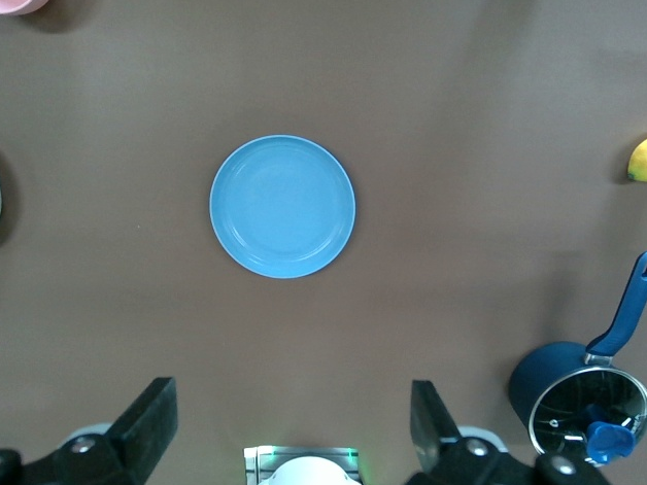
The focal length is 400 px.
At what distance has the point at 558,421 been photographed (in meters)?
0.595

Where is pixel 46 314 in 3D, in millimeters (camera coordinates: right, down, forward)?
(-429, 112, 612)

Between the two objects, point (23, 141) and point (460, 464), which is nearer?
point (460, 464)

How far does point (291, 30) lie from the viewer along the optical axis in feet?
1.687

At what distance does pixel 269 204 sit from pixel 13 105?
1.205 feet

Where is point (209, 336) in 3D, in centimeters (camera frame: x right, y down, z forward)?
(-17.8, 14.7, 62.2)

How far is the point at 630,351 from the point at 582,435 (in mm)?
165

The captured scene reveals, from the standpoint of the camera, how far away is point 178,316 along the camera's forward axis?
0.614 m

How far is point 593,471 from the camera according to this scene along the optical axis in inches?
3.72

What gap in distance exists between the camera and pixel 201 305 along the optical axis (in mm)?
609

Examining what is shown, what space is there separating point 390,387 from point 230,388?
26.2 cm

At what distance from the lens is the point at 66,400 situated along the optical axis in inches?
25.63

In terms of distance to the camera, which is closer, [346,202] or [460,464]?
[460,464]

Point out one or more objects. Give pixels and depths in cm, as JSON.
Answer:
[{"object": "blue plate", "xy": [282, 207], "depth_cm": 56.8}]

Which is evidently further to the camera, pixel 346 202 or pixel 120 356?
pixel 120 356

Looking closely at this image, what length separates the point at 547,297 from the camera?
0.610 metres

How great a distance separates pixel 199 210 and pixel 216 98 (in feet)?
0.514

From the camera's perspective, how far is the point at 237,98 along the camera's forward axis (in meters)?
0.535
